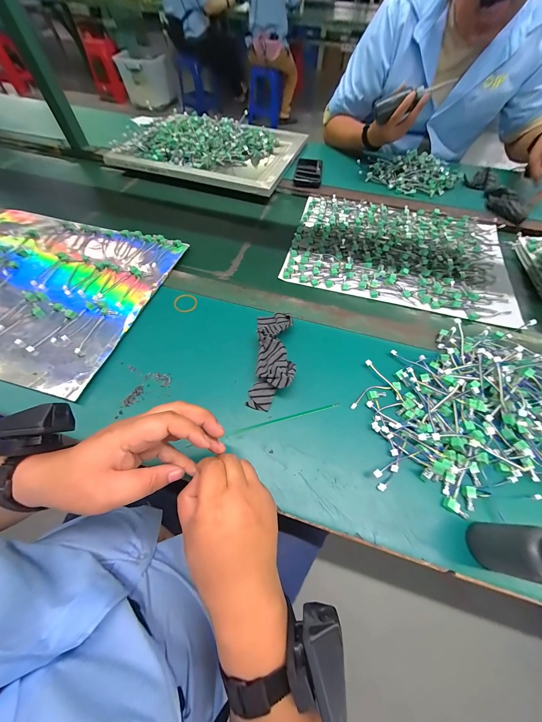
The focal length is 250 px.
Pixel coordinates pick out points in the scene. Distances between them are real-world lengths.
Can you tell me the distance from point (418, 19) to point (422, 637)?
1.709m

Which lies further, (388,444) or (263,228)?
(263,228)

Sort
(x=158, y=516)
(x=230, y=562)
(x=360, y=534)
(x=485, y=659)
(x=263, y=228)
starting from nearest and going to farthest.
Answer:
1. (x=230, y=562)
2. (x=360, y=534)
3. (x=158, y=516)
4. (x=263, y=228)
5. (x=485, y=659)

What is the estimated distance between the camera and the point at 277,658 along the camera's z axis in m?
0.187

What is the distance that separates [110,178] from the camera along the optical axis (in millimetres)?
781

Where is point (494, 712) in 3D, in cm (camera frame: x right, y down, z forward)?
(62.5, 98.3, 69.4)

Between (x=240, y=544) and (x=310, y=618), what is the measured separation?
78 mm

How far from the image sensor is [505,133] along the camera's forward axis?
0.757 meters

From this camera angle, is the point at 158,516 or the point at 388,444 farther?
the point at 158,516

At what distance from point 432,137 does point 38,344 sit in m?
1.149

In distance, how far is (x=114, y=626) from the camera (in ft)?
0.711

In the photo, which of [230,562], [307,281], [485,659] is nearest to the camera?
[230,562]

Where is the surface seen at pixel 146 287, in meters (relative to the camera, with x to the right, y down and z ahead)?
(-0.242, -0.142, 0.482)

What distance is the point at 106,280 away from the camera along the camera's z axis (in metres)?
0.492

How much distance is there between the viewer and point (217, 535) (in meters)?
0.194

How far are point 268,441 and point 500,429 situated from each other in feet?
1.072

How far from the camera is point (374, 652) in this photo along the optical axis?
784 mm

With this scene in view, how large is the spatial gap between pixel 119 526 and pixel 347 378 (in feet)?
1.265

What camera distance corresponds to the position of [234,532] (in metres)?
0.197

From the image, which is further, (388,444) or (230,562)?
(388,444)

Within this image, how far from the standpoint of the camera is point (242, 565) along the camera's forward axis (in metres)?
0.199

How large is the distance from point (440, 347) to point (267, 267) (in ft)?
1.208

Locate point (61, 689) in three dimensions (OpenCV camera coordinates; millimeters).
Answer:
(-132, 208, 157)
